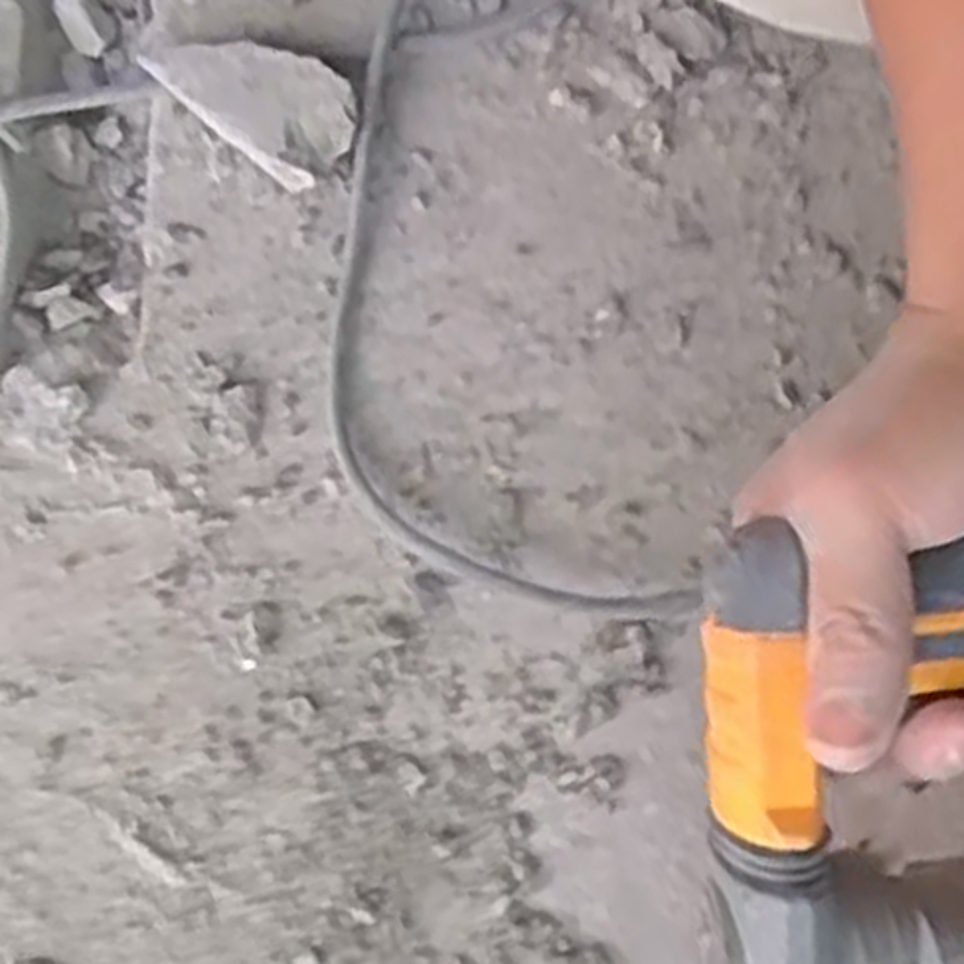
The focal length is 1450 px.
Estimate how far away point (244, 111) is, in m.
0.57
